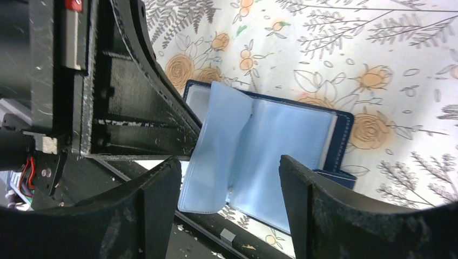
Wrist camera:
how far forward must the claw go to be level with the wallet
Give it in mm.
44 mm
Lateral offset direction of the wallet relative to the TCP: left or right?
right
